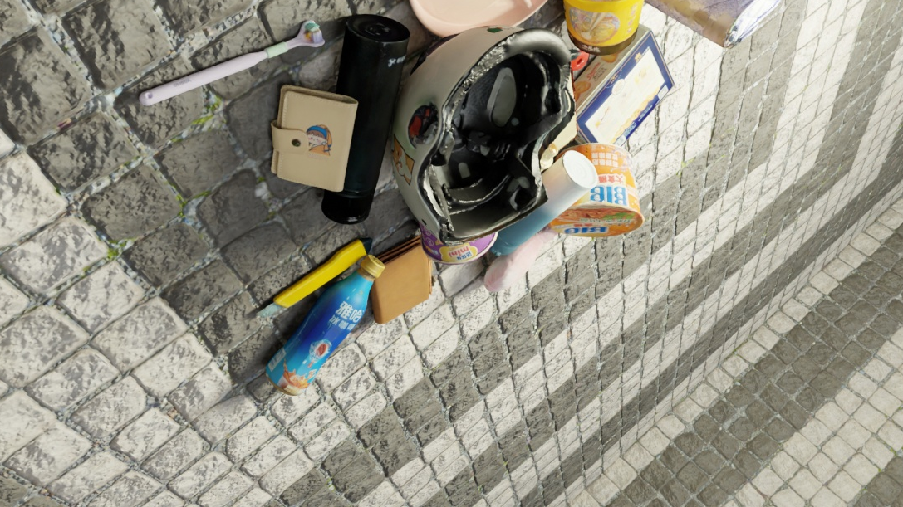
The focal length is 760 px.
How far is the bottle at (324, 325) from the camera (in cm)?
104.4
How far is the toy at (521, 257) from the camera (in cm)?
127.0
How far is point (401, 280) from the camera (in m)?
1.11
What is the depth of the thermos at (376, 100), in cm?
87.1
